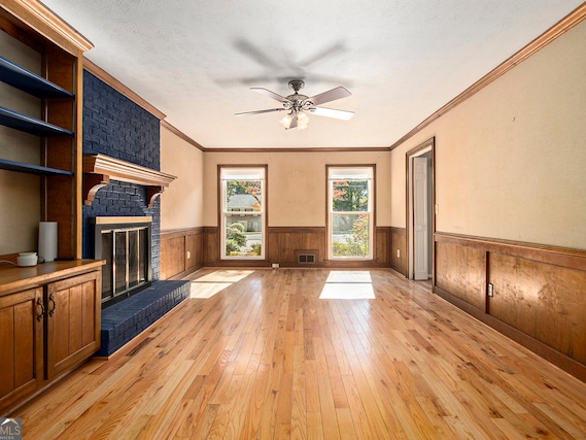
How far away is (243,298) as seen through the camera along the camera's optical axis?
175 inches

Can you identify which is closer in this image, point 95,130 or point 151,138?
point 95,130

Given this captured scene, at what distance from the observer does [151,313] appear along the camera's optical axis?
3276 mm

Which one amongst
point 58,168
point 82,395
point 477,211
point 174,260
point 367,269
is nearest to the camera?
point 82,395

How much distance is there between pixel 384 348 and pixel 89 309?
2.42 m

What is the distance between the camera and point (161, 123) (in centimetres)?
480

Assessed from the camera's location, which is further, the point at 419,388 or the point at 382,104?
the point at 382,104

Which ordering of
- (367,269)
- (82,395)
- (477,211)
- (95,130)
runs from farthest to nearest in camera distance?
(367,269)
(477,211)
(95,130)
(82,395)

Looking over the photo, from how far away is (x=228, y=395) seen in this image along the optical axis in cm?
206

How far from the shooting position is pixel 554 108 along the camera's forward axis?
256cm

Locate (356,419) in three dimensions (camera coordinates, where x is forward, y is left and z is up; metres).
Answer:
(1.83, -0.36, -1.14)

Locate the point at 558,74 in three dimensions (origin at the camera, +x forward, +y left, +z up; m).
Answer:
(2.51, -2.05, 1.12)

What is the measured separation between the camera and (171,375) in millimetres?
2300

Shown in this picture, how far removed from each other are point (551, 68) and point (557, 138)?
571mm

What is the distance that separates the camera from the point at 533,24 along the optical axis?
245cm

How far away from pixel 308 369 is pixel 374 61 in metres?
2.75

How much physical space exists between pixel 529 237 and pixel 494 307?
878 mm

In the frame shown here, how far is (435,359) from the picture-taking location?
2602 mm

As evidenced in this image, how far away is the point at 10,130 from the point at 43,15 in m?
0.83

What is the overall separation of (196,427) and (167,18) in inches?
107

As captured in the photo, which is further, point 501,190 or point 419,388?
point 501,190

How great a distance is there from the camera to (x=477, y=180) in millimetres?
3661

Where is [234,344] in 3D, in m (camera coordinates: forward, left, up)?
(2.86, 0.53, -1.12)
